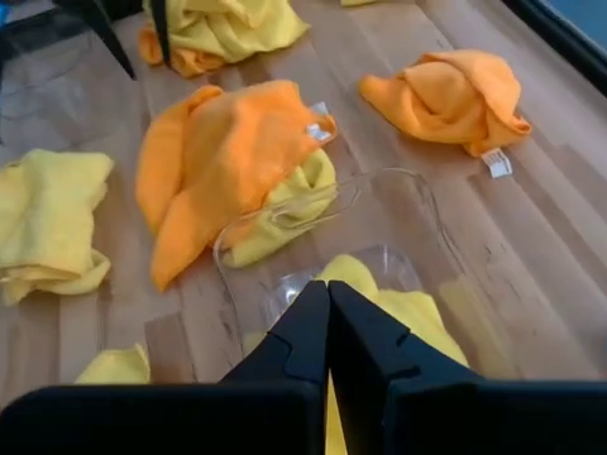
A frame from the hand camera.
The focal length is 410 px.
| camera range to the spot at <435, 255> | 39.4 centimeters. |
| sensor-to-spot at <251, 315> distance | 39.1 centimeters. |
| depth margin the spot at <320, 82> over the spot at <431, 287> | 15.2 centimeters. |
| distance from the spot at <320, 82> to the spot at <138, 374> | 40.0 centimeters. |
